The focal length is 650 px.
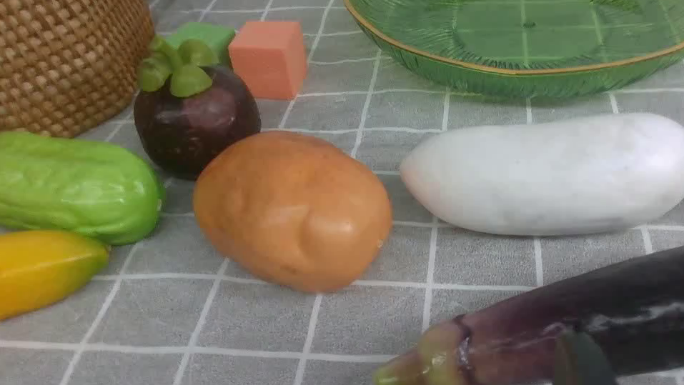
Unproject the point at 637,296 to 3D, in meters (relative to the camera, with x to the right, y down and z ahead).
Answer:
(0.098, 0.035, 0.207)

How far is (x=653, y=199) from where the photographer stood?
10.26 inches

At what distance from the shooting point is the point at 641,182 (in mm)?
255

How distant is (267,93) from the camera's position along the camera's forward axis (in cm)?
41.7

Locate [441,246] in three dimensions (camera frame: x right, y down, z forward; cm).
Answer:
(4.7, 2.6, 30.3)

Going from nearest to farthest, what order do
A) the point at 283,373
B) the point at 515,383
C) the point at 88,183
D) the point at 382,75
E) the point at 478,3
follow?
the point at 515,383, the point at 283,373, the point at 88,183, the point at 382,75, the point at 478,3

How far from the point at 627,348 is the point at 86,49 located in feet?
1.09

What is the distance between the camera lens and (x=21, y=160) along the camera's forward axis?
0.32 meters

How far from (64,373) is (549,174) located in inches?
8.59

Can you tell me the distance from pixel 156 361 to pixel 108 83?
0.20 metres

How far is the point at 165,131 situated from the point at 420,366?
18.1cm

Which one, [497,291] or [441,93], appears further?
[441,93]

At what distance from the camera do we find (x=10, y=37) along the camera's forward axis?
1.189 feet

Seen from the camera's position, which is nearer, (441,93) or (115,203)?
(115,203)

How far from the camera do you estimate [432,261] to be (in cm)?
29.6

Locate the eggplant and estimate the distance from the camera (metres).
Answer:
(640,296), 0.207 metres

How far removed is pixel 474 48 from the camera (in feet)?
1.46

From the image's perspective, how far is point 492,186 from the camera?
26.8 centimetres
